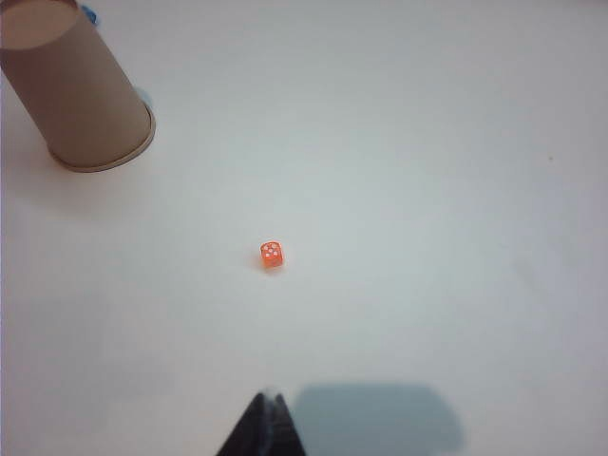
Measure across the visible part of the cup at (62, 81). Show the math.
Actual size ≈ 6.1 cm
Edges: (23, 105), (111, 53)
Size in pixels = √((111 - 23)² + (105 - 53)²) = 102 px
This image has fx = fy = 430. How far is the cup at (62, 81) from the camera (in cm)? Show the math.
Depth = focal length · actual size / size in pixels = 430 · 6.1 / 102 = 25.7 cm
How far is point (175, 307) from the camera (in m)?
0.256
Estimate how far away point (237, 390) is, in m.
0.234
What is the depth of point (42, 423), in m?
0.227
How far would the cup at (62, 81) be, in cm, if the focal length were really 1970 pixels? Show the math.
Depth = focal length · actual size / size in pixels = 1970 · 6.1 / 102 = 117.8 cm
